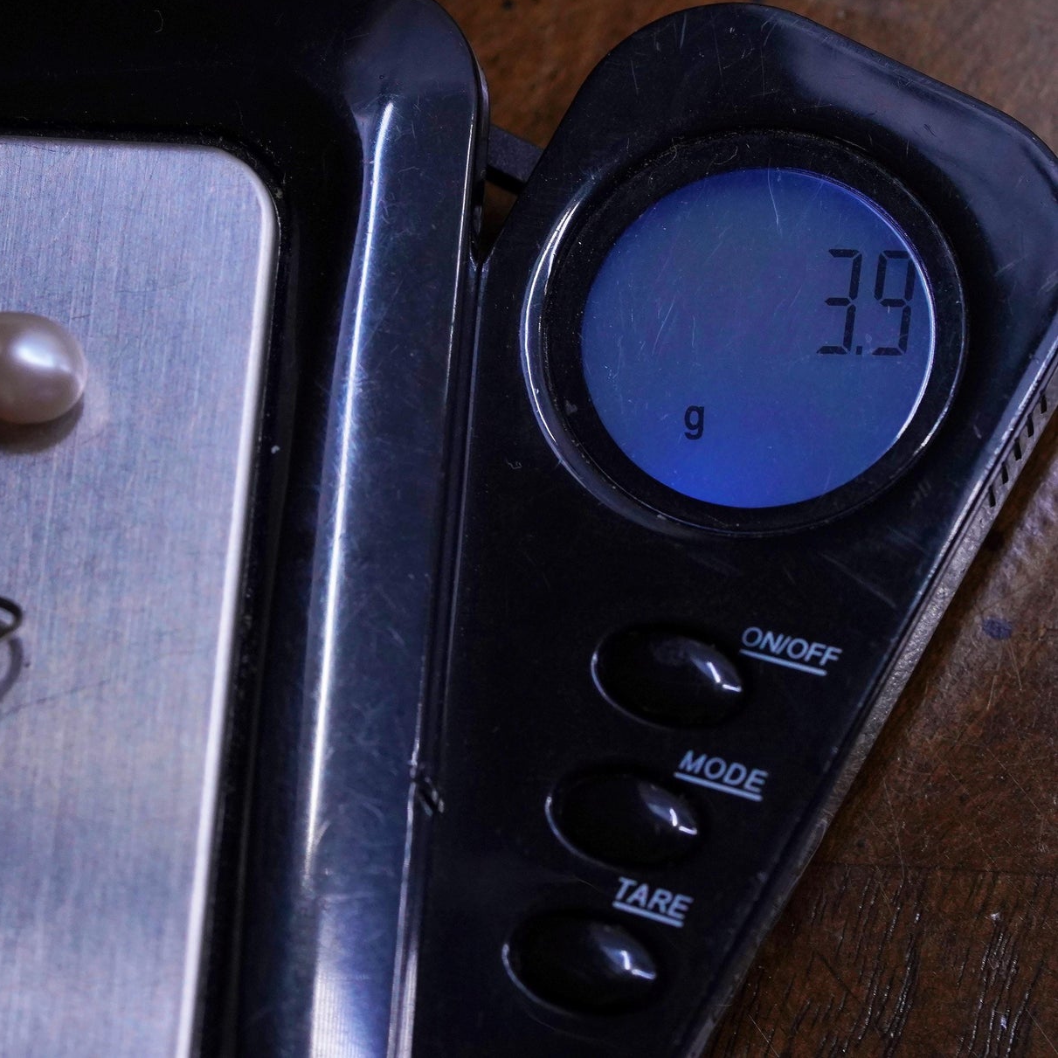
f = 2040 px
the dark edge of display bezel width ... 2.6cm
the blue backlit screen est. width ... 2.1cm
